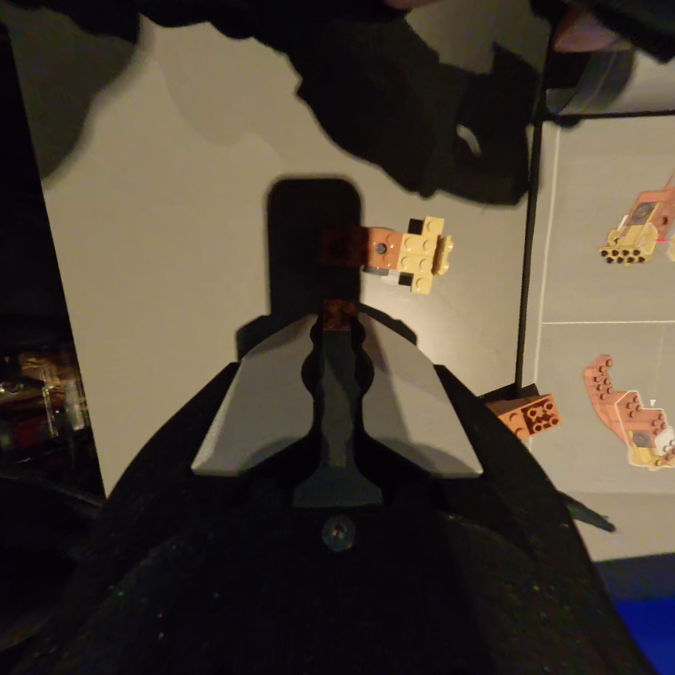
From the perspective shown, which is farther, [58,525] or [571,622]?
[58,525]

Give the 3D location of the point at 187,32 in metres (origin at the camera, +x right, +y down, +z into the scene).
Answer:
(-0.070, -0.143, 0.133)

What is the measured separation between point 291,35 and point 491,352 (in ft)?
0.59

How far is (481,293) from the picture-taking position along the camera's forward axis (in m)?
0.14

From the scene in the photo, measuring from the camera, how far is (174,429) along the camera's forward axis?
0.235 feet

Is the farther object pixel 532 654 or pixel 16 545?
pixel 16 545

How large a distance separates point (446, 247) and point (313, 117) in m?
0.09

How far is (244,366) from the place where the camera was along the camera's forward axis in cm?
9.3

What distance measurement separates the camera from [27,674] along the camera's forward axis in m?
0.04

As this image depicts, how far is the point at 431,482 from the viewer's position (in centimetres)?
6.2

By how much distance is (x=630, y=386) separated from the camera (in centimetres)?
14.3

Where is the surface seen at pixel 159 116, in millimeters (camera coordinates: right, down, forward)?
(-87, -109, 139)

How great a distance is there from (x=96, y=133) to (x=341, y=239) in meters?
0.14

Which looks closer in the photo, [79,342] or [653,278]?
[653,278]

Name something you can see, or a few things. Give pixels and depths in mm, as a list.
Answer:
- grey table [175, 255]: 150 mm
- thin black rod [529, 237]: 137 mm
- small brown plate [339, 313]: 142 mm
- brown brick [526, 414]: 134 mm
- instruction sheet [602, 292]: 137 mm

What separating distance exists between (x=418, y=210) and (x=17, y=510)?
0.27m

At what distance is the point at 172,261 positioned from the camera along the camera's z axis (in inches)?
5.92

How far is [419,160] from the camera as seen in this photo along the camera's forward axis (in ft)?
0.45
